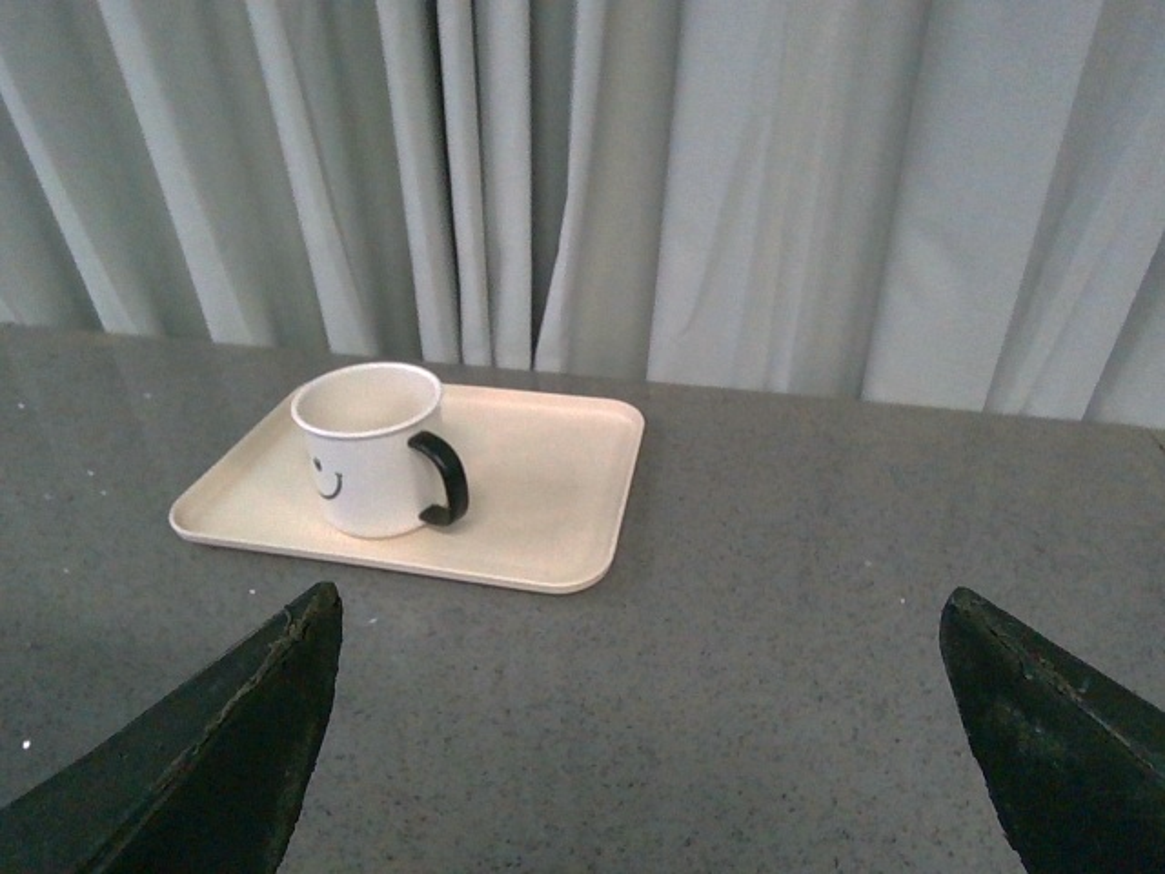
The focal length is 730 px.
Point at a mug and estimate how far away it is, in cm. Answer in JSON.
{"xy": [390, 477], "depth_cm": 44.6}
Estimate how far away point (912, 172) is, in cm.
53.1
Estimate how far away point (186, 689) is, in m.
0.08
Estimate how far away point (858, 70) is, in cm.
50.9
